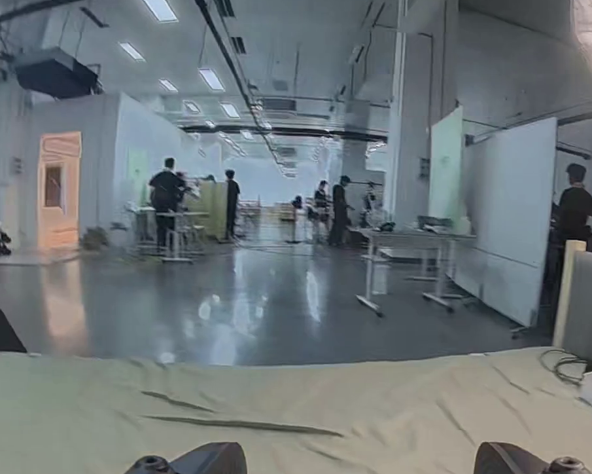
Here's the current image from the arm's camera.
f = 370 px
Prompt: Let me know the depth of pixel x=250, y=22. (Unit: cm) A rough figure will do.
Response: 654 centimetres

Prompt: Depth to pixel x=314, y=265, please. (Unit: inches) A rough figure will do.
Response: 212 inches

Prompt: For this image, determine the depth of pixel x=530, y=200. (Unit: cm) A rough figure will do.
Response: 267 centimetres

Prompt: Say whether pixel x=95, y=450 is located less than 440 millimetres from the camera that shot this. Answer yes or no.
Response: no

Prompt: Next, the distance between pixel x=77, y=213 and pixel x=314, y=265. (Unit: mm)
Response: 4860 millimetres

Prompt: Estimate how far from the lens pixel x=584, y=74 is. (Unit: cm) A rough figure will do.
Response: 556 centimetres

